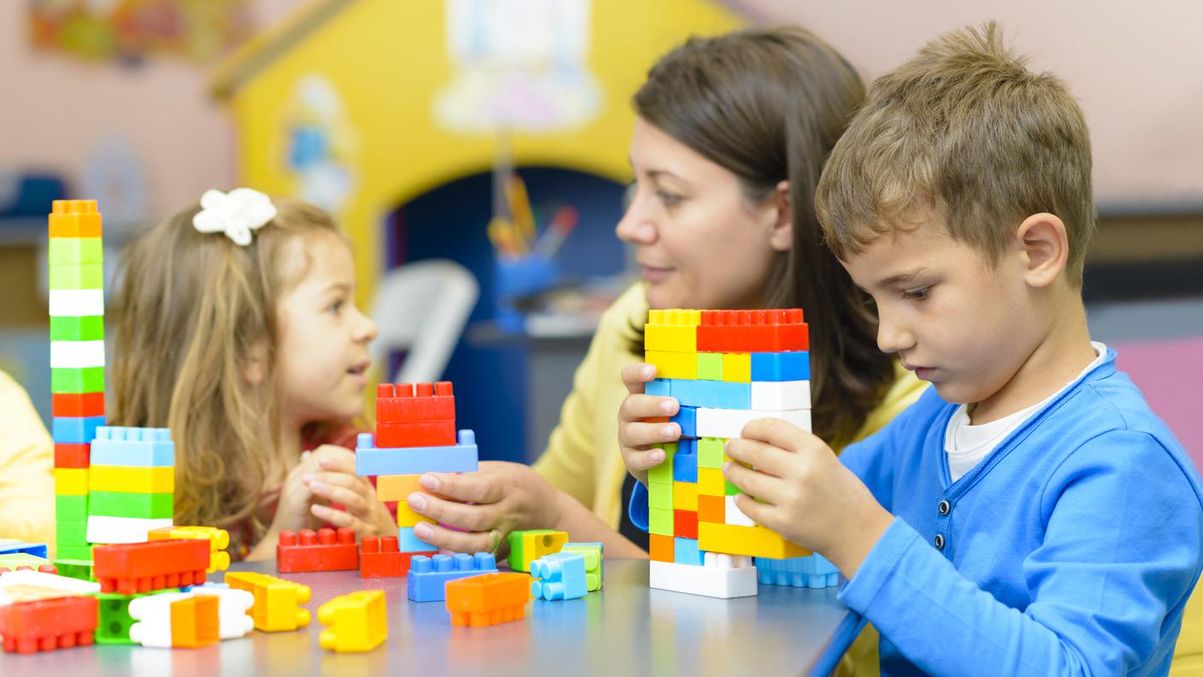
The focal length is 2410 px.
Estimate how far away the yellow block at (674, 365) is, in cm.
150.1
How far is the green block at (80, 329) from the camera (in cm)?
150.6
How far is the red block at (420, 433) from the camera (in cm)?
153.0
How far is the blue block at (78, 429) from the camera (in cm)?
150.7
